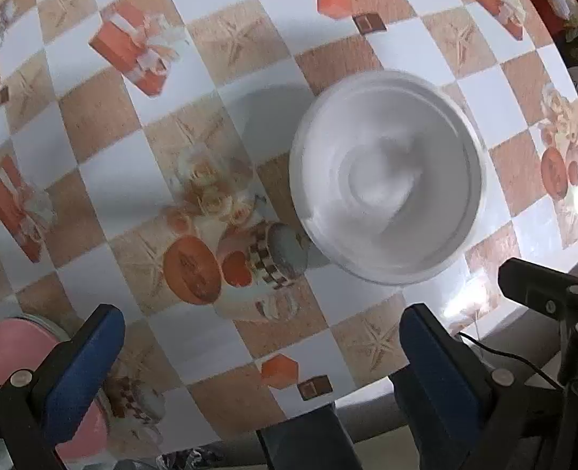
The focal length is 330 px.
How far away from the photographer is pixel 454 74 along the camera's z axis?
222 millimetres

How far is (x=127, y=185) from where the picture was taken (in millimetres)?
212

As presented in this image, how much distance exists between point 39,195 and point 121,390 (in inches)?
6.84

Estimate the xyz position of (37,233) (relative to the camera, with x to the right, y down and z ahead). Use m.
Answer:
(-0.201, 0.003, 0.209)

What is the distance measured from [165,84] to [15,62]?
167 millimetres

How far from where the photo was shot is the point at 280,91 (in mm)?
214

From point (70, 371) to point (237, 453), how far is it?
892 mm

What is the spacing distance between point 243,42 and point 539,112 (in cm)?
27.1

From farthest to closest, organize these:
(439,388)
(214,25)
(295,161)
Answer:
1. (214,25)
2. (295,161)
3. (439,388)

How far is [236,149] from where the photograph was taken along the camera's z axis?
21.6 centimetres

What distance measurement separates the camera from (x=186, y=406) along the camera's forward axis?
0.23 metres

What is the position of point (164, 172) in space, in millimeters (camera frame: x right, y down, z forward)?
(-86, -43, 214)

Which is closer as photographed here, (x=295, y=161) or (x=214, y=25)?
(x=295, y=161)

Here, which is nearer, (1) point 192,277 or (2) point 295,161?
(2) point 295,161

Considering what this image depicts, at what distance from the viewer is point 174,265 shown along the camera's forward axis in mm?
220

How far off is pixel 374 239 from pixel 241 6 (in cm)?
19.8

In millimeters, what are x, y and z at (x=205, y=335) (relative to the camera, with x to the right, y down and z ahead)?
(-59, 73, 227)

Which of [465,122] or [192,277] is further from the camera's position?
[192,277]

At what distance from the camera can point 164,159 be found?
21.3 centimetres

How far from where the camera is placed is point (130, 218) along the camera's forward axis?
0.21 m

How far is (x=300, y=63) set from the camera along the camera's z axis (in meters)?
0.21

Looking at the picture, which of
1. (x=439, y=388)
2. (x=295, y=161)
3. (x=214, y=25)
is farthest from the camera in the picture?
(x=214, y=25)

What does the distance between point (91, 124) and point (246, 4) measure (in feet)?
0.49
